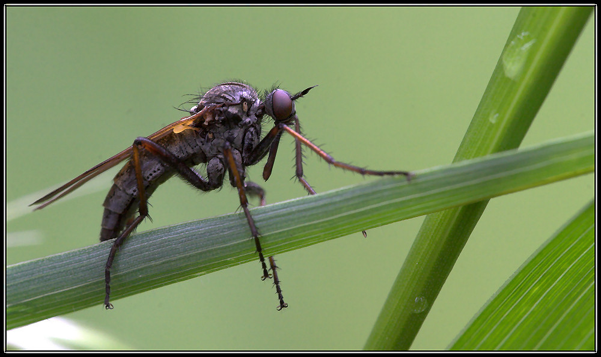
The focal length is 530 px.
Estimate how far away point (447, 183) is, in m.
0.014
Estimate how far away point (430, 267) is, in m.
0.015
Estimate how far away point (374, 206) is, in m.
0.014
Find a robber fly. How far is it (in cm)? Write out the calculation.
Location: (212, 148)
Endpoints: (38, 208), (407, 172)
Span in pixels = √((407 - 38)² + (208 - 172)²) = 371 px
Real span ≈ 1.7 cm
Depth = focal length · real span / span in pixels = 530 · 1.7 / 371 = 2.4 cm
